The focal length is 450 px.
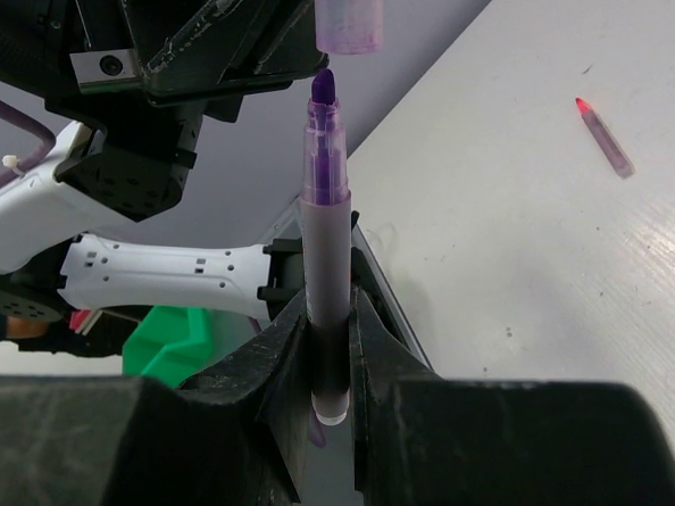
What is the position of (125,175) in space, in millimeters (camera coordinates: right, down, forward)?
(-121, -44, 256)

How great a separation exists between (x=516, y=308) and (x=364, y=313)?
0.333m

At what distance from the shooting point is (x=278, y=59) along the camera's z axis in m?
0.129

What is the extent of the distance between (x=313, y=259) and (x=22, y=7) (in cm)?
17.6

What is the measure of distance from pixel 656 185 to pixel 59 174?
44.2 cm

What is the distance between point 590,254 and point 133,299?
0.420 meters

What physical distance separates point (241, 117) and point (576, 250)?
0.472 meters

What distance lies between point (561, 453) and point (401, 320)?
18.72 inches

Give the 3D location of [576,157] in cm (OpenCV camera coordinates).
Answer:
(23.1, -9.2, 42.1)

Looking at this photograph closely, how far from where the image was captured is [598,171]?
401 mm

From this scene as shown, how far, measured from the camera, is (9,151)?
1.963 ft

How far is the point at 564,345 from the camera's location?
36.7 centimetres

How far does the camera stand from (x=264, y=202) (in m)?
0.751

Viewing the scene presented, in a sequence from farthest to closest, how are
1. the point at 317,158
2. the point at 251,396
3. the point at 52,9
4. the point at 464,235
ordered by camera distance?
1. the point at 464,235
2. the point at 52,9
3. the point at 317,158
4. the point at 251,396

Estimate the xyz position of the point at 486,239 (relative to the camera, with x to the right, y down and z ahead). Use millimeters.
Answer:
(156, -14, 461)

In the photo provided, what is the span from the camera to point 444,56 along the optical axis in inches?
24.68

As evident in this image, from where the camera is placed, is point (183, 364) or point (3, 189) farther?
point (183, 364)

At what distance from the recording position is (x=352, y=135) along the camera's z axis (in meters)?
0.711

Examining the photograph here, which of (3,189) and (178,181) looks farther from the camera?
(3,189)

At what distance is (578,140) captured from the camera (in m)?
0.426

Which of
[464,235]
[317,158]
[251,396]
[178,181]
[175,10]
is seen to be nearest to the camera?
[251,396]

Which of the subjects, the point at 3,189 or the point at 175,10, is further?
the point at 3,189

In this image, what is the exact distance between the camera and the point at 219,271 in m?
0.430
